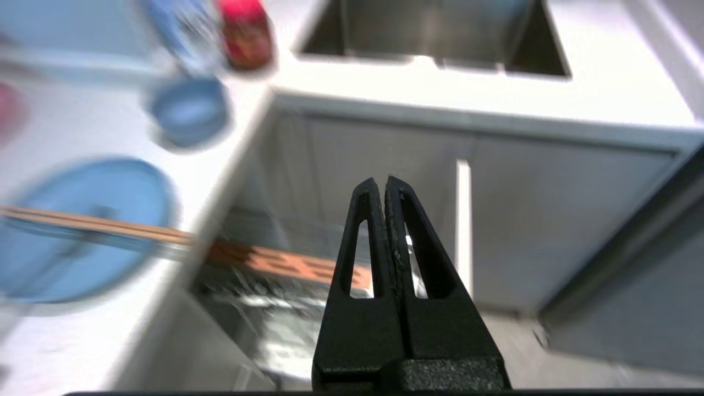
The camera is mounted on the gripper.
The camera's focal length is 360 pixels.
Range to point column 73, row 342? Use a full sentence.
From where the picture was taken, point column 73, row 342 is about 0.356 m away.
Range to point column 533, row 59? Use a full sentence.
From where the picture was taken, point column 533, row 59 is about 0.782 m away.
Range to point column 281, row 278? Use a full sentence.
From where the picture was taken, point column 281, row 278 is about 0.726 m away.
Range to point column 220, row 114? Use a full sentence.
From where the picture was taken, point column 220, row 114 is about 0.517 m away.
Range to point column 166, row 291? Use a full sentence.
From where the picture was taken, point column 166, row 291 is about 0.399 m away.
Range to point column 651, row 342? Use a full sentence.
From where the picture was taken, point column 651, row 342 is about 0.933 m away.
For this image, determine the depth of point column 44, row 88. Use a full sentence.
From the lens, point column 44, row 88 is about 0.655 m away.
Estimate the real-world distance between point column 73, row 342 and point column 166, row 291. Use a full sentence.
The distance of point column 73, row 342 from point column 166, row 291 is about 0.095 m.
